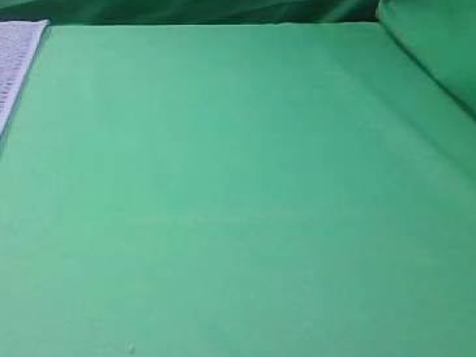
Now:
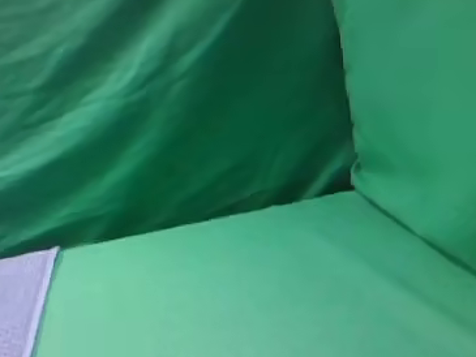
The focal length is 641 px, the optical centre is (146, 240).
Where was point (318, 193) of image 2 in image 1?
[339, 19]
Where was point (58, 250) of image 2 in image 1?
[46, 24]
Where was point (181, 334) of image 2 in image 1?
[169, 131]
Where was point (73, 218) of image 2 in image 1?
out of view
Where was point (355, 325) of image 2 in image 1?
[351, 153]
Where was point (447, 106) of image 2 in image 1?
out of view
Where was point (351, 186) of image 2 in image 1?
[375, 18]
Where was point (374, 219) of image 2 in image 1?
[393, 55]
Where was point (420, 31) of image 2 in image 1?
out of view
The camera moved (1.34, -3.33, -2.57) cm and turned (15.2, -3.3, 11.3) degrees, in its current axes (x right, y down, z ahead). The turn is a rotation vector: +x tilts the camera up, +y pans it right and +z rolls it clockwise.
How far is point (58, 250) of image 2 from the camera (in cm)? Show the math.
Match in image 1: (46, 24)
Lens distortion: small
Without the rotation = (46, 24) rotated by (-15.2, 3.3, -11.3) degrees = (65, 220)
Parallax in y = 220 - 250 = -30 px
Pixels from centre = 220 - 240 = -20 px
Depth = (focal length * move down - pixels from centre * move ahead) / parallax = (641 * (-3.33) - (-20) * (-2.57)) / (-30) = (-2134.53 - 51.4) / (-30) = -2185.93 / (-30) = 72.9 cm
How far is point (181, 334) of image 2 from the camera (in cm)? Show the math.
Match in image 1: (169, 131)
Lens distortion: small
Without the rotation = (169, 131) rotated by (-15.2, 3.3, -11.3) degrees = (201, 295)
Parallax in y = 295 - 334 = -39 px
Pixels from centre = 295 - 240 = 55 px
Depth = (focal length * move down - pixels from centre * move ahead) / parallax = (641 * (-3.33) - 55 * (-2.57)) / (-39) = (-2134.53 - (-141.35)) / (-39) = -1993.18 / (-39) = 51.1 cm
